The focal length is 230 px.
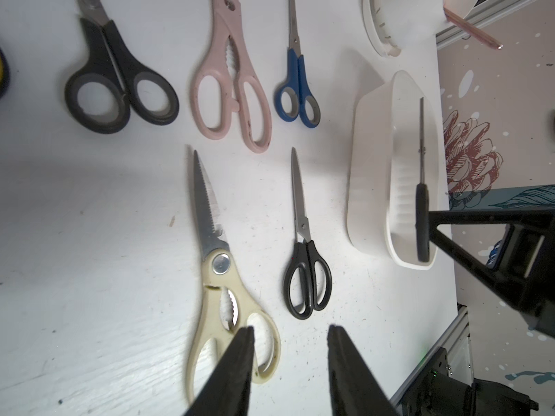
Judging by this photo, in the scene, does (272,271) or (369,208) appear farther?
(369,208)

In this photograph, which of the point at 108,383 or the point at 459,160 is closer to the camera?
the point at 108,383

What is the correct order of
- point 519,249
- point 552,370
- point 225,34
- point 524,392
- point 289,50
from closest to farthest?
point 519,249, point 225,34, point 289,50, point 552,370, point 524,392

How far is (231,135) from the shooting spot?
0.213m

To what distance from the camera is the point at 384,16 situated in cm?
34.1

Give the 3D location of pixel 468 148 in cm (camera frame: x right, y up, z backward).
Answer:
(52.9, 15.4, -61.0)

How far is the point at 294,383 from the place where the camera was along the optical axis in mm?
244

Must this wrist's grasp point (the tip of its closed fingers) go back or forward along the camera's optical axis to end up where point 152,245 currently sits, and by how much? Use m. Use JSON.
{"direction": "forward", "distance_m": 0.076}

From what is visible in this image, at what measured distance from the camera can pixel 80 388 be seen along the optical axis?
0.480 feet

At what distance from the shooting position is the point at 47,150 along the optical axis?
5.58 inches

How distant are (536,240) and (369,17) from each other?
1.208 ft

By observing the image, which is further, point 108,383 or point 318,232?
point 318,232

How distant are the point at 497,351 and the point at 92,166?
0.904 m

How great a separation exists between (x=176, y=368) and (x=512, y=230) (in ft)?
0.826

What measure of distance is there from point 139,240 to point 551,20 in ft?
2.880

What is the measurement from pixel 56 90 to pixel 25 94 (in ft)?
0.045

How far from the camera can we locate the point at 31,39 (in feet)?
0.458

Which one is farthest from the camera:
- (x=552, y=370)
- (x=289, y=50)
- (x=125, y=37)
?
(x=552, y=370)

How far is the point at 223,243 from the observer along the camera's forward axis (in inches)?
7.68

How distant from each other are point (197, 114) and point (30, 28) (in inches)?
3.73

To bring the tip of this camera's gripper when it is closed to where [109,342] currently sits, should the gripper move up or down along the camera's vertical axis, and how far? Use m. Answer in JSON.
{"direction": "down", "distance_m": 0.030}

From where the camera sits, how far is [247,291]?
20.5 cm

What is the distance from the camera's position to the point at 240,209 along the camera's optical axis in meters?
0.216

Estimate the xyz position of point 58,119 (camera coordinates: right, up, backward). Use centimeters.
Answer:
(-12.8, 4.9, -14.5)

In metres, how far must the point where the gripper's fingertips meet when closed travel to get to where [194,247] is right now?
0.119

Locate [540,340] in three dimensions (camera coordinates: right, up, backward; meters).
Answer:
(0.630, -0.297, -0.522)

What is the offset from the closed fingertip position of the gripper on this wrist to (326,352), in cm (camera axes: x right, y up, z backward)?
(5.2, -11.1, -17.9)
